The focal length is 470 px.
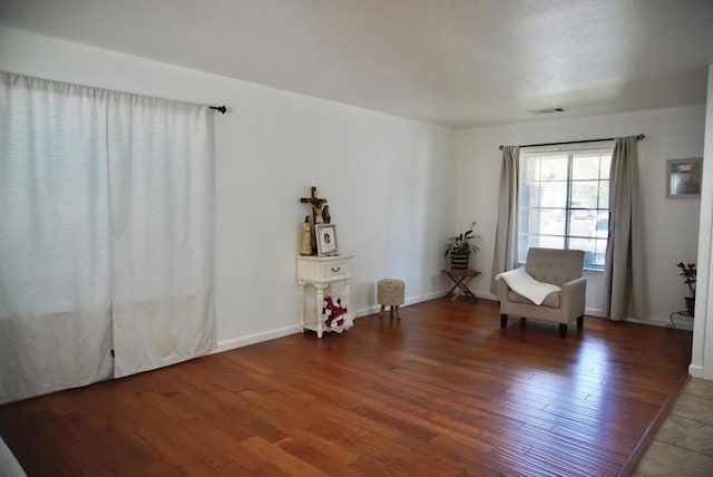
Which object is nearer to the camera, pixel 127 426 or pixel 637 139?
pixel 127 426

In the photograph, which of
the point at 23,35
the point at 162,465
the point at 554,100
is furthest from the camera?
the point at 554,100

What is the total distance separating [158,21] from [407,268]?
4.28 m

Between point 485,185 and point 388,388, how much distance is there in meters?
4.23

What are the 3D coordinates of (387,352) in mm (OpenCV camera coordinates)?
(279, 1041, 4273)

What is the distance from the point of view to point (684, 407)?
321cm

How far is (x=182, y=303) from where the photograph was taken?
3.91 m

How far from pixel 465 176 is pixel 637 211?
2366 mm

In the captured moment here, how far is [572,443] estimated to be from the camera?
8.81 feet

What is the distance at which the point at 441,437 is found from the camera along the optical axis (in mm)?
2715

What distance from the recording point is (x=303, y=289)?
4836 mm

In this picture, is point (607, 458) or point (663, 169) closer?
point (607, 458)

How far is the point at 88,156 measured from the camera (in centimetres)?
332

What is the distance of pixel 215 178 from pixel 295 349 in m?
1.70

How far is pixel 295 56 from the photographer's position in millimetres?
3500

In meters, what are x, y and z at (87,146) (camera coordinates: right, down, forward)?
(-1.90, -0.65, 3.31)

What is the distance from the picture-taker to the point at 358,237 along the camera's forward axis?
5520 mm

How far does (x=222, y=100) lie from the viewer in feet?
13.5

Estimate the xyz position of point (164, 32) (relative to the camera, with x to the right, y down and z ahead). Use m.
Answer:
(-1.25, -1.34, 3.06)

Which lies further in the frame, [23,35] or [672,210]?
[672,210]

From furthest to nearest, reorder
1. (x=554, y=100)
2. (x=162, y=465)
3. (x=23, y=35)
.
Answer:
(x=554, y=100), (x=23, y=35), (x=162, y=465)

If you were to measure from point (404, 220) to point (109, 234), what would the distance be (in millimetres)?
3706

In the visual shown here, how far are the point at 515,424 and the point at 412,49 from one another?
2575 mm
